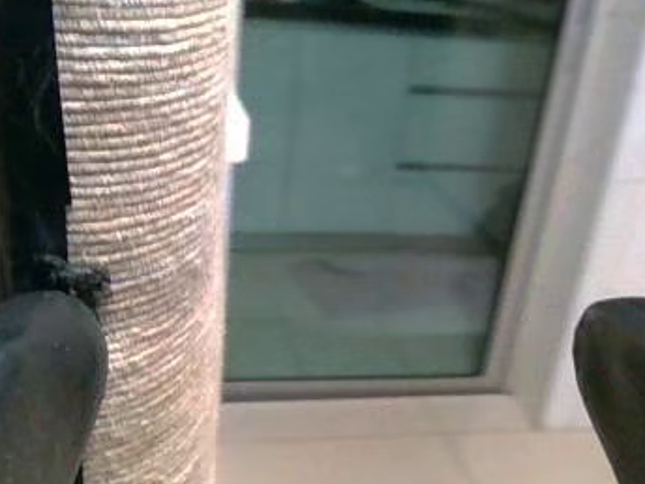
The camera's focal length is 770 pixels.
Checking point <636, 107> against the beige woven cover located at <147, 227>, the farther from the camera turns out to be point <636, 107>.
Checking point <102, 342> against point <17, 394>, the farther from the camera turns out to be point <102, 342>.
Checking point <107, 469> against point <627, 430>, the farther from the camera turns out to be point <107, 469>.
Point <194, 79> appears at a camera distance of 102 millimetres.
